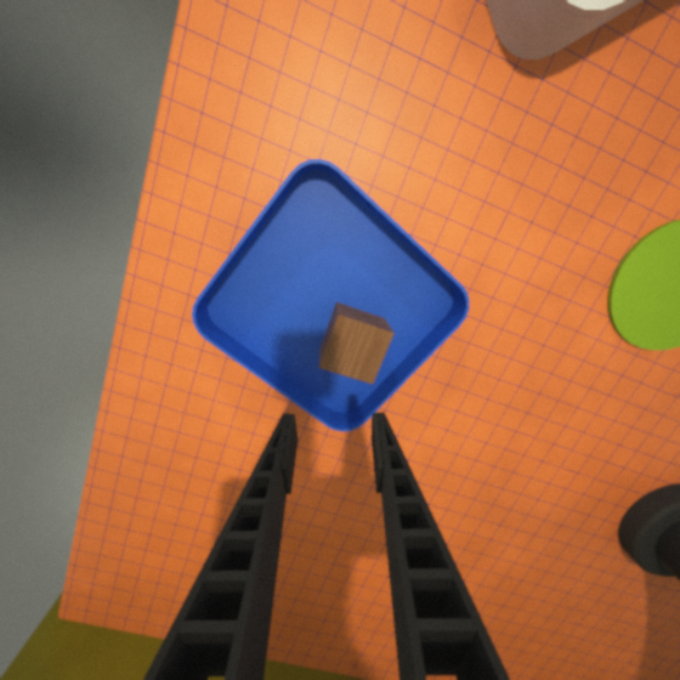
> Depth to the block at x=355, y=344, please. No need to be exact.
8 inches
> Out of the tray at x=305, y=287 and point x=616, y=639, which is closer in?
The tray at x=305, y=287
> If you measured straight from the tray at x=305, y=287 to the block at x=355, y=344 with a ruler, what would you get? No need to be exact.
2 inches
